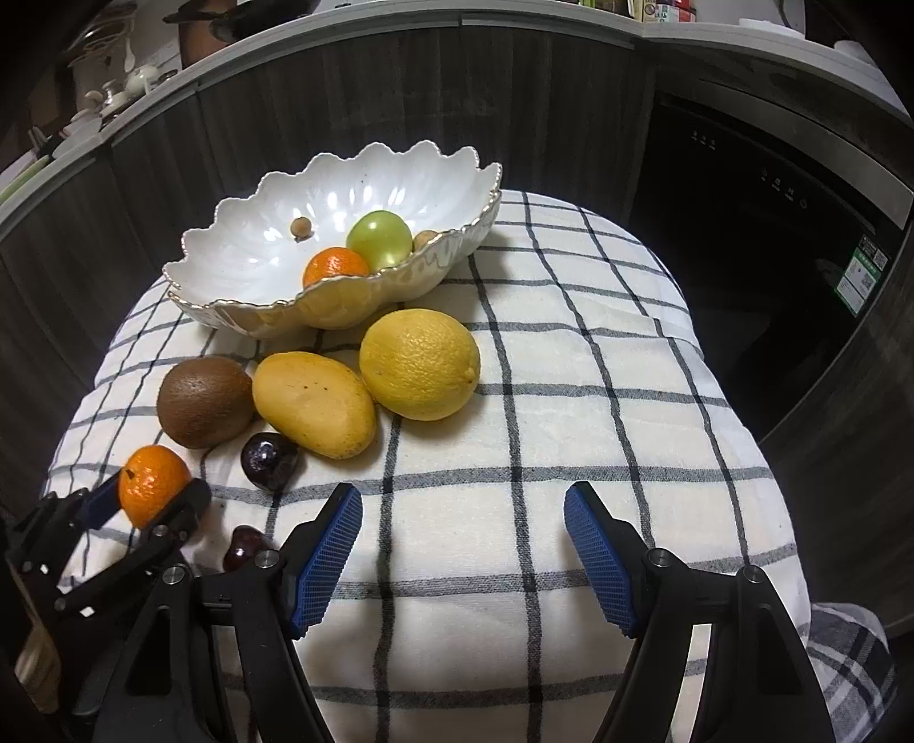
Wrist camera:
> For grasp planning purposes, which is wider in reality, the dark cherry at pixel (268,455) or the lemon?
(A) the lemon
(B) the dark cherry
A
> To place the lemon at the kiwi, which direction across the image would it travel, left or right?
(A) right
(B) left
B
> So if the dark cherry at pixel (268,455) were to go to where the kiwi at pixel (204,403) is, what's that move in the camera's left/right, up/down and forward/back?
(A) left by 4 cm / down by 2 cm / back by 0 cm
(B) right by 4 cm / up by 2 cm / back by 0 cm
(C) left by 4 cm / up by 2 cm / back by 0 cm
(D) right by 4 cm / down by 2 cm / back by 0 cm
C
